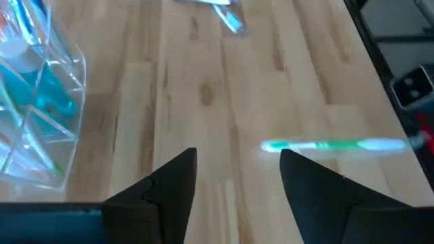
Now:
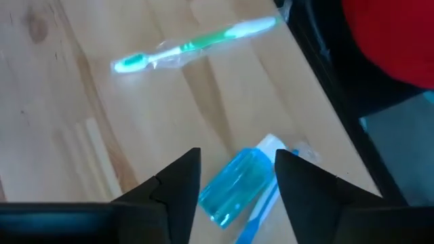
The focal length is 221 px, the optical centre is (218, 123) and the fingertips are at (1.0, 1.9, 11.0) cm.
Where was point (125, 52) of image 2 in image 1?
[269, 134]
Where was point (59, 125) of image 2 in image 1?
[204, 177]
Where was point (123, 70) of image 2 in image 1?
[268, 149]
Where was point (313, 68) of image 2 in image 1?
out of view
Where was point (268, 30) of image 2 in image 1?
[397, 151]
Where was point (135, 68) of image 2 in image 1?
[278, 150]
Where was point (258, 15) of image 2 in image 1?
[387, 135]
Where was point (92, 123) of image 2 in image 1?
[230, 183]
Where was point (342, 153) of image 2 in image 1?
out of view
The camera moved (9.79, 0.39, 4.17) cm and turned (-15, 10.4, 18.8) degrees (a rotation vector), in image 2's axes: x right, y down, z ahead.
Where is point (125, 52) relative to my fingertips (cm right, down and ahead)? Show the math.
Match in image 1: (269, 134)
Lens distortion: small
Corrected for the turn = (269, 134) rotated by (15, -10.4, -18.8) degrees = (221, 66)
Shift in x = 221 - 125 = 96 px
Pixels from centre = 221 - 218 = 3 px
Depth = (focal length × move right - pixels from centre × move ahead) / shift = (221 × 9.79 - 3 × 4.17) / 96 = (2163.59 - 12.51) / 96 = 2151.08 / 96 = 22.4 cm
Right of the camera ≈ -9.6 cm
Down from the camera ≈ -7.3 cm
From the fingertips = (right, down, depth) - fingertips = (-9.6, -7.3, 22.4) - (1.0, 1.9, 11.0) = (-10.6, -9.2, 11.4) cm
Would closing now pinch that exact spot? no
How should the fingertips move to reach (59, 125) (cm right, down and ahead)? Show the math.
Match in image 1: (204, 177)
Lens distortion: small
Corrected for the turn = (204, 177) rotated by (15, -10.4, -18.8) degrees = (173, 128)
Shift in x = 173 - 59 = 114 px
Pixels from centre = 173 - 218 = -45 px
Depth = (focal length × move right - pixels from centre × move ahead) / shift = (221 × 9.79 - (-45) × 4.17) / 114 = (2163.59 - (-187.65)) / 114 = 2351.24 / 114 = 20.6 cm
Right of the camera ≈ -15.1 cm
Down from the camera ≈ 0.2 cm
From the fingertips = (right, down, depth) - fingertips = (-15.1, 0.2, 20.6) - (1.0, 1.9, 11.0) = (-16.1, -1.7, 9.6) cm
Would closing now pinch that exact spot? no
